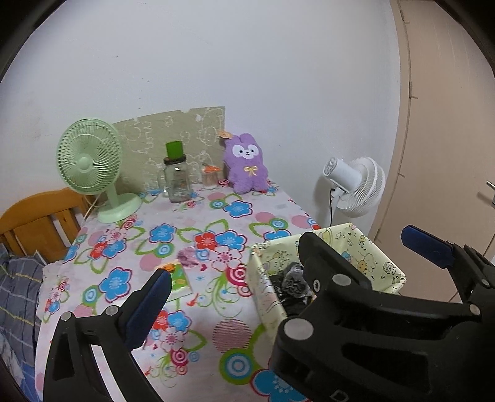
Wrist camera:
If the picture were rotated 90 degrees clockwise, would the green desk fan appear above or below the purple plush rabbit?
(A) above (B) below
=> A
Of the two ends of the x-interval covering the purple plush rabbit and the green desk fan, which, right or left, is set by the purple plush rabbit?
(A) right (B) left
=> A
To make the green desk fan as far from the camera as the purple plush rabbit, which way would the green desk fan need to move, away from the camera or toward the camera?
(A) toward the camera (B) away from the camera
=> B
